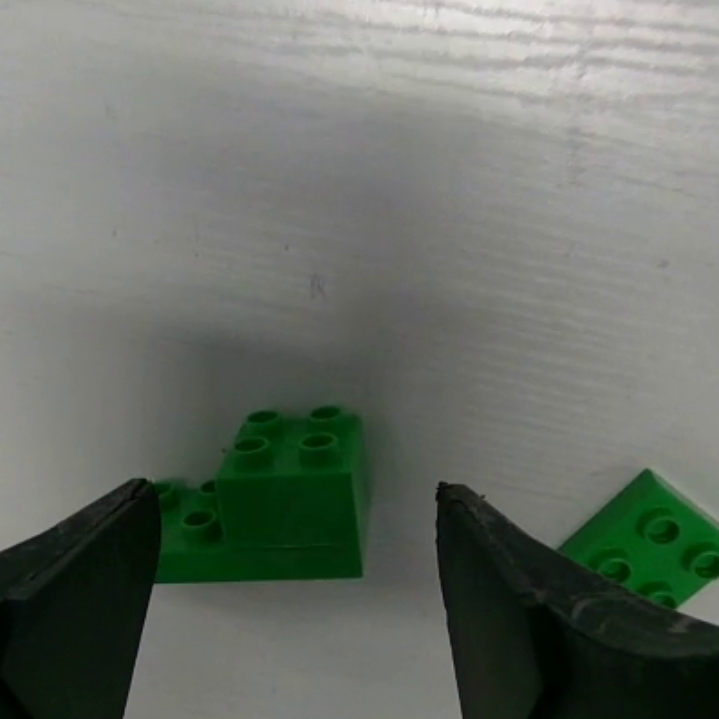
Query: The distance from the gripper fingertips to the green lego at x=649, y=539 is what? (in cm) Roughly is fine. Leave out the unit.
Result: 9
